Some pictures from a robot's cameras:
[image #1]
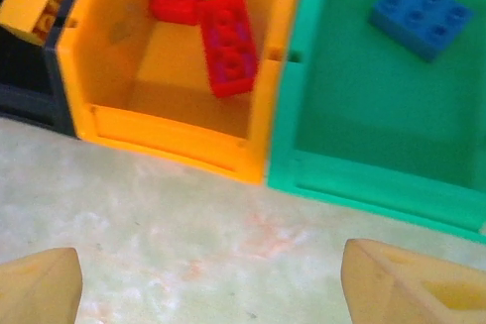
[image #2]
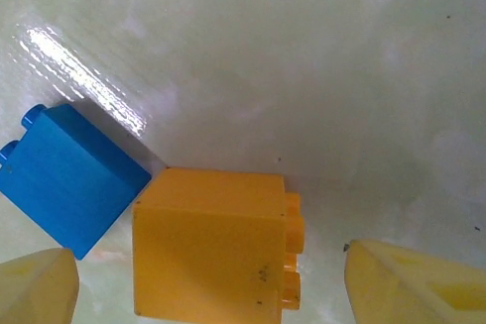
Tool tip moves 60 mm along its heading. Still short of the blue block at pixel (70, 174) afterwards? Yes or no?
no

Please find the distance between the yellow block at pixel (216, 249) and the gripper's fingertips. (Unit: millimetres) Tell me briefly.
Around 3 mm, I'd say.

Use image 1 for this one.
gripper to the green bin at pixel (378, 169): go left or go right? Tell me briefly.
Easy: right.

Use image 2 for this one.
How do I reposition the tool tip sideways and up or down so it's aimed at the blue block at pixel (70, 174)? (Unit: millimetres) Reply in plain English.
42 mm to the left and 5 mm up in the gripper's frame.

